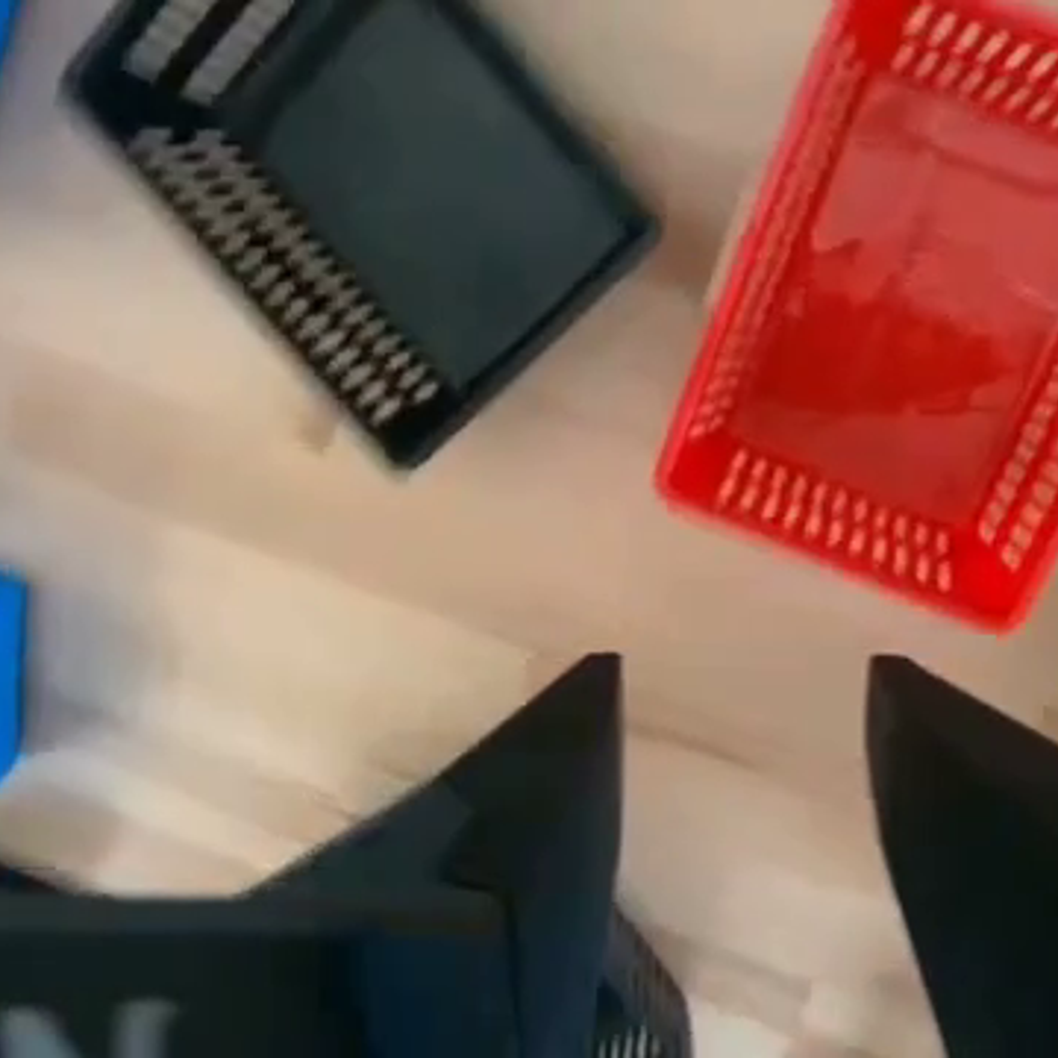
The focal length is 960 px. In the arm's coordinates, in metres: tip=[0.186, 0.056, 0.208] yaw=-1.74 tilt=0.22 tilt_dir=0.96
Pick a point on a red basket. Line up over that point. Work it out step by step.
Red basket: pixel (956, 295)
Spot straight below the gripper: (832, 412)
Gap right in the image: about 0.037 m
Gap up in the image: about 0.038 m
Image right, in the arm's axes = (cos(yaw), sin(yaw)) = (cos(-1.74), sin(-1.74)) = (-0.168, -0.986)
Image up, in the arm's axes = (-sin(yaw), cos(yaw)) = (0.986, -0.168)
Move = gap right * image right + gap up * image up = 0.037 * (-0.168, -0.986) + 0.038 * (0.986, -0.168) = (0.031, -0.043) m
Target = tip + move = (0.186, 0.056) + (0.031, -0.043) = (0.217, 0.013) m
Distance to move = sqrt(0.031^2 + (-0.043)^2) = 0.053 m
Lined up to begin with (within 0.02 m)? 0.053 >= 0.02, so no
